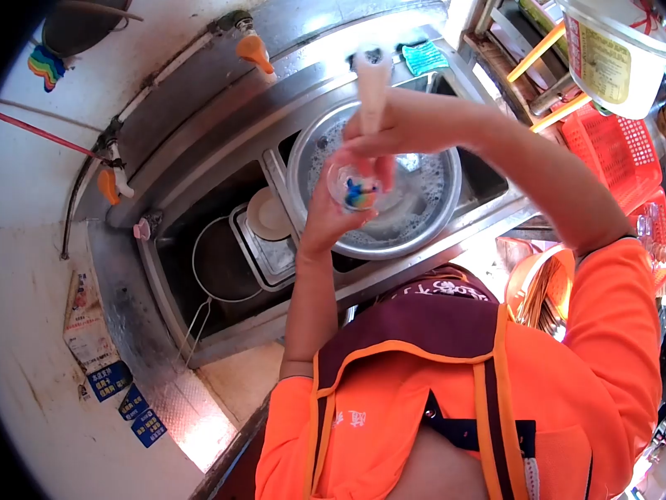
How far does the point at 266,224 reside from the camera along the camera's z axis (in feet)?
2.212

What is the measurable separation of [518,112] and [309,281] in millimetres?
654

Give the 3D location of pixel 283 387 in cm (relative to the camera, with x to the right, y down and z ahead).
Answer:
(-6.8, 17.8, 29.7)

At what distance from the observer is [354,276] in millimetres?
501

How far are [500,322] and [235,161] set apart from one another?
22.71 inches

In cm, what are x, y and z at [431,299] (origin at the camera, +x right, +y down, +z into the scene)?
(11.1, 5.7, 27.2)

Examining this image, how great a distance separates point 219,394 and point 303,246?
24.71 inches

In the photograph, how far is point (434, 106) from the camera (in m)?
0.155

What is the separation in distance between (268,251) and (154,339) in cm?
42.7

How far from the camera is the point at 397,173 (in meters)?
0.520

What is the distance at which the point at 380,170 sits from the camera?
235 mm

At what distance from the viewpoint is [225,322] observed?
31.74 inches

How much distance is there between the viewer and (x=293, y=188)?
1.671 feet

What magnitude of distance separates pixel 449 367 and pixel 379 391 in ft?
0.223

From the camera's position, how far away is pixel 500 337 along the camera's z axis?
0.176 meters

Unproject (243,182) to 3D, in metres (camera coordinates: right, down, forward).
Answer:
(-0.257, -0.190, 0.680)

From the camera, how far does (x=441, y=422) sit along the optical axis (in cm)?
15.3
